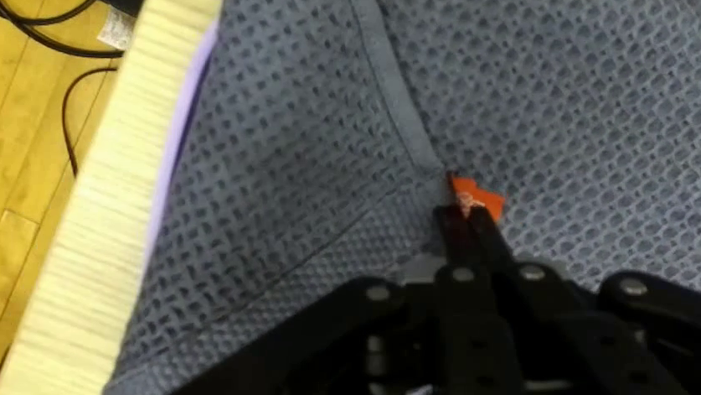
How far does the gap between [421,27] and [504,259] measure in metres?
0.073

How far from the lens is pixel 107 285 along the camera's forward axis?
21.5 centimetres

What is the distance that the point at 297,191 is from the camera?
16.9 cm

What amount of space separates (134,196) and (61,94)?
30.87 inches

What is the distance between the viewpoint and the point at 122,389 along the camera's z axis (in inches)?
6.68

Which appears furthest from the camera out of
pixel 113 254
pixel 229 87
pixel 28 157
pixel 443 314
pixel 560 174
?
pixel 28 157

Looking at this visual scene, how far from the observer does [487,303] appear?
111mm

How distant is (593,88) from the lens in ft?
0.586

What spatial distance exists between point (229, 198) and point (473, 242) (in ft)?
0.214

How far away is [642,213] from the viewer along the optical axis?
18.7 cm

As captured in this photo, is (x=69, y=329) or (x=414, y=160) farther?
(x=69, y=329)

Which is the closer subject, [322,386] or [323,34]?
[322,386]

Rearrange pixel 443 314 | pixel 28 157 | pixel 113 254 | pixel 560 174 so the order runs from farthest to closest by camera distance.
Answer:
pixel 28 157, pixel 113 254, pixel 560 174, pixel 443 314

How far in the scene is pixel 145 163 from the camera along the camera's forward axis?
8.09 inches

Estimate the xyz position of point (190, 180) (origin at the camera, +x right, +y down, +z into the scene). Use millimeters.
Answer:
(-42, -4, 162)

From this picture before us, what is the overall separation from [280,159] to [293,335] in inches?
2.66

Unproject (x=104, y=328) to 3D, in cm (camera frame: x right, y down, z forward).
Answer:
(-8.8, 4.6, 21.9)

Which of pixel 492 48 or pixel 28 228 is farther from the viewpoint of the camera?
pixel 28 228

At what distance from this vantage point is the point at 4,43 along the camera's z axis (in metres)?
0.871

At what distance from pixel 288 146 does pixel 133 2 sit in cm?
73.1

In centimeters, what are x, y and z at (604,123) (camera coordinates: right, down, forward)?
(7.5, -2.2, 18.1)

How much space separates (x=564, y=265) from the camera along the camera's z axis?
5.10 inches

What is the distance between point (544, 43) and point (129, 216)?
14.5 cm
